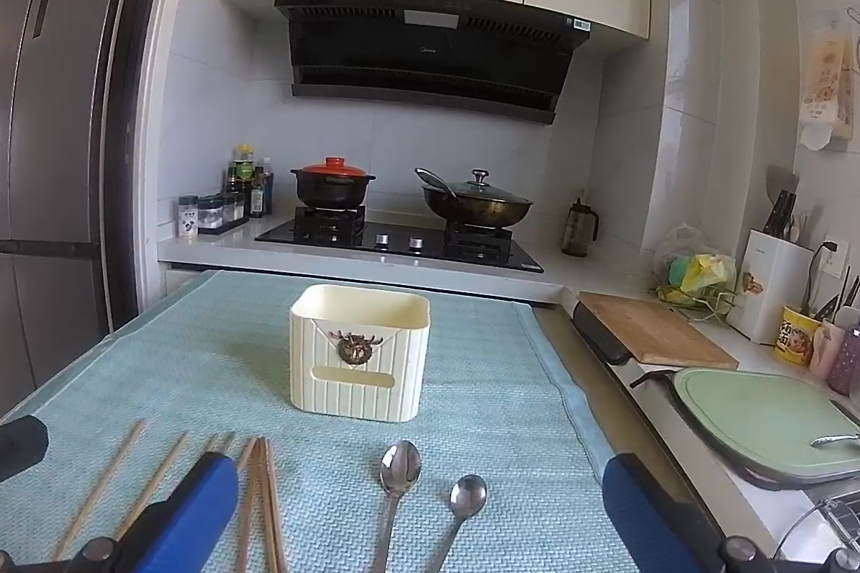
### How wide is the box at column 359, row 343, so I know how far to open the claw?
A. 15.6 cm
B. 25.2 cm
A

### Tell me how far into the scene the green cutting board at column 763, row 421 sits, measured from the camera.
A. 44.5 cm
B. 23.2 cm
A

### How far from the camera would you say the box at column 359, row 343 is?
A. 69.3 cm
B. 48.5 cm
B

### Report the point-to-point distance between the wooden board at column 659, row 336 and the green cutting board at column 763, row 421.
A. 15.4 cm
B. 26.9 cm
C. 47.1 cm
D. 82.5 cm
B

